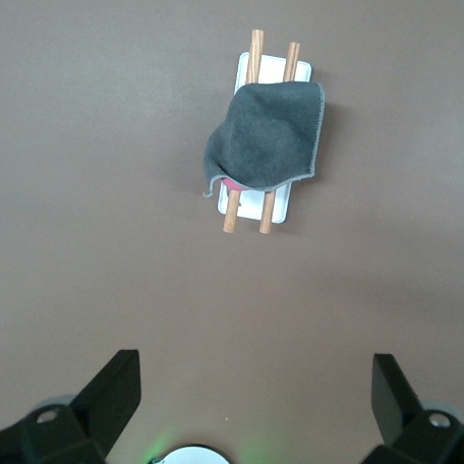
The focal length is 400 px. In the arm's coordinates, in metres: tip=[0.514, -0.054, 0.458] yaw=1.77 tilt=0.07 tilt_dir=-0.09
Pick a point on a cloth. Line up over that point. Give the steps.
Cloth: at (264, 146)
Going straight down, the gripper lands at: (281, 220)
Error right in the picture ~ -0.016 m
Error up in the picture ~ 0.108 m
Picture right, in the arm's axes = (cos(yaw), sin(yaw)) = (cos(1.77), sin(1.77)) = (-0.198, 0.980)
Picture up, in the arm's axes = (-sin(yaw), cos(yaw)) = (-0.980, -0.198)
Move = error right * picture right + error up * picture up = -0.016 * (-0.198, 0.980) + 0.108 * (-0.980, -0.198) = (-0.103, -0.037) m
New position = tip + move = (0.514, -0.054) + (-0.103, -0.037) = (0.411, -0.091) m
Distance to move = sqrt((-0.103)**2 + (-0.037)**2) = 0.109 m
Lined up already (within 0.02 m)? 0.109 >= 0.02, so no
